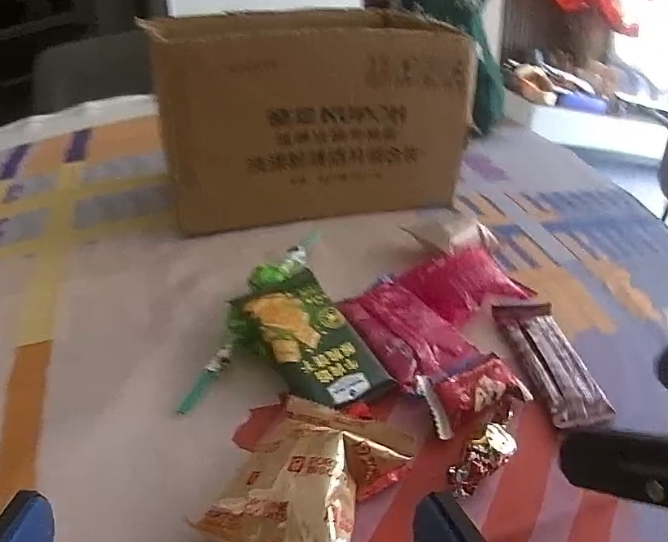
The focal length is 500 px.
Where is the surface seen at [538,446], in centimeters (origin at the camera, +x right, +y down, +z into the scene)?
(10.6, 8.1, 22.7)

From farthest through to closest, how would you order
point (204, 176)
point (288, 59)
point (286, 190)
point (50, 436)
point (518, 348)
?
point (286, 190)
point (204, 176)
point (288, 59)
point (518, 348)
point (50, 436)

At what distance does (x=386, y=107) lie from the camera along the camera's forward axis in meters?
0.350

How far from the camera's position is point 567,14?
237.1cm

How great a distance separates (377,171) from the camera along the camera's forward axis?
0.380 meters

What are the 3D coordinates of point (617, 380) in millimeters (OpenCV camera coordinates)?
(178, 57, 270)

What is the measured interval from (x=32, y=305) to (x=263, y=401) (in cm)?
17.8

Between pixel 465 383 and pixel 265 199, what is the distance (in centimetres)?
20.1

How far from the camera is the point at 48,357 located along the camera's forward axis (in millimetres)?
252

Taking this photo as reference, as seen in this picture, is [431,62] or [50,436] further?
[431,62]

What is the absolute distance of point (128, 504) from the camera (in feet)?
0.600

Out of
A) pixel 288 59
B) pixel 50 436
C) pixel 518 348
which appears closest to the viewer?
pixel 50 436

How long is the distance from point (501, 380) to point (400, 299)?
7.7cm

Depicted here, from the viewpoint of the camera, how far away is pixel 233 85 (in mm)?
305

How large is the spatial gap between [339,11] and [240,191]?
22.2 centimetres

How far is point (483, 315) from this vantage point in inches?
12.10

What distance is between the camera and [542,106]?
7.437 ft

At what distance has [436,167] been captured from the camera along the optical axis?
0.395 meters

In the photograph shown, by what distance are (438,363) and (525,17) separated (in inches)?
109.97

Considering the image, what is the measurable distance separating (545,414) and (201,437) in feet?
0.589

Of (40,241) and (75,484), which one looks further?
(40,241)

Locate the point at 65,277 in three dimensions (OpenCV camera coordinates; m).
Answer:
(-0.187, -0.001, 0.318)

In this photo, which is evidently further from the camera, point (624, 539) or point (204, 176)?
point (204, 176)
